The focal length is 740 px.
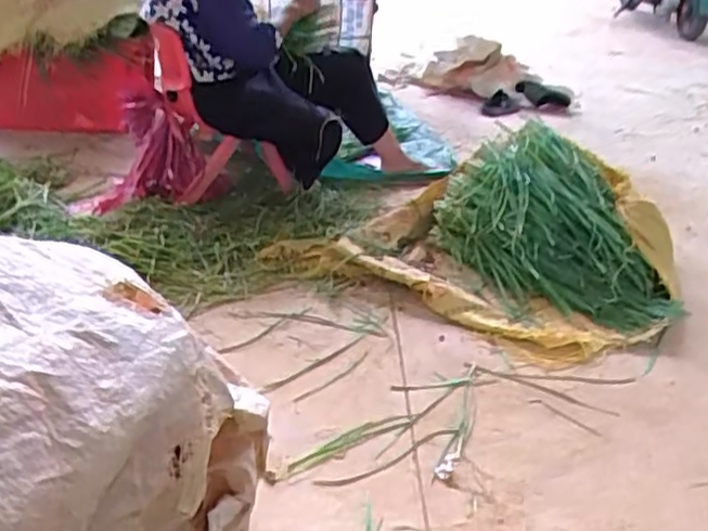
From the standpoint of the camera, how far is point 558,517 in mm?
1112

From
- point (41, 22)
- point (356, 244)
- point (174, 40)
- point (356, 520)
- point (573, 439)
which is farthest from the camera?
point (41, 22)

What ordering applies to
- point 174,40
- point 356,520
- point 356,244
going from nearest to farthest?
point 356,520
point 356,244
point 174,40

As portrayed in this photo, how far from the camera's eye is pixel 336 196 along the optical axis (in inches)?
90.06

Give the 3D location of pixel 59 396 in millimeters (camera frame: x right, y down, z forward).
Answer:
(-247, 109, 607)

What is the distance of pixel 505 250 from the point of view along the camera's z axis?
1.784m

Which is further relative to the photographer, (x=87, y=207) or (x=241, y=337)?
(x=87, y=207)

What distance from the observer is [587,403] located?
1382 millimetres

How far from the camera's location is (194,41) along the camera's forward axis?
2034 mm

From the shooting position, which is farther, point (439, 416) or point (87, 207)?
point (87, 207)

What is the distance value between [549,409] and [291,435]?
476 mm

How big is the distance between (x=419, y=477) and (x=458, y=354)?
362 mm

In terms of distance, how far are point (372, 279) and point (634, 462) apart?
0.694m

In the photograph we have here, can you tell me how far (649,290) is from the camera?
164.5 cm

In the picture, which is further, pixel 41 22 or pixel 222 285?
pixel 41 22

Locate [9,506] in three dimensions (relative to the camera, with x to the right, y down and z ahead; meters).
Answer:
(-0.257, 0.180, 0.541)

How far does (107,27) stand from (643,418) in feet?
7.028

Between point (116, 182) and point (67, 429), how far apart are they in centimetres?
178.7

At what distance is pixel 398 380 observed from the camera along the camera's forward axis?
4.573ft

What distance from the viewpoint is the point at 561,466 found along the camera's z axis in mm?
1213

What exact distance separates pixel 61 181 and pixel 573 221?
1549mm

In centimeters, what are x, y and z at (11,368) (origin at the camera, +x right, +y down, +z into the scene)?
(-28.0, 8.5, 59.2)

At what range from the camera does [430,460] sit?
1.199 m
